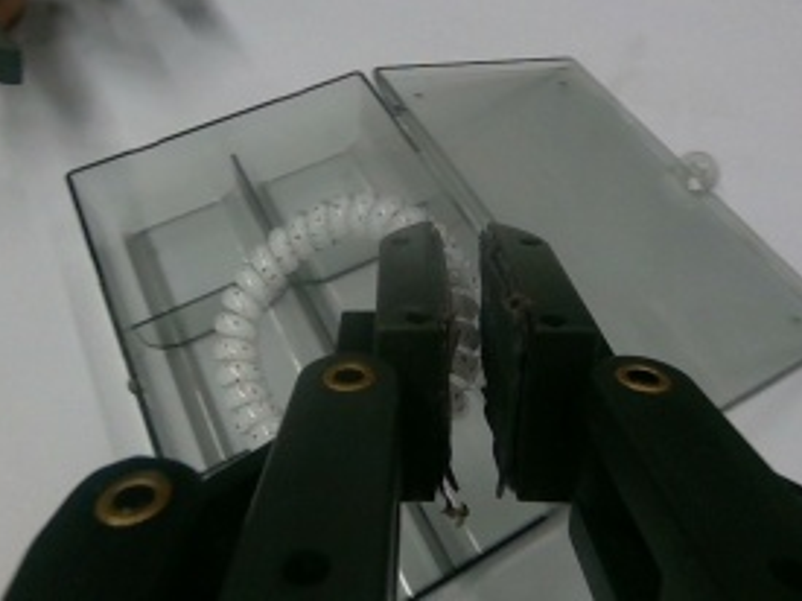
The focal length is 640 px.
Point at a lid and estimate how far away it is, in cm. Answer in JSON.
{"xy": [593, 194], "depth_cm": 28.8}
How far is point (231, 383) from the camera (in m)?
0.12
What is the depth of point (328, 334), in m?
0.24
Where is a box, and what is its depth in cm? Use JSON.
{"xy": [173, 243], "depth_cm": 26.8}
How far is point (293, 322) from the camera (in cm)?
24.7
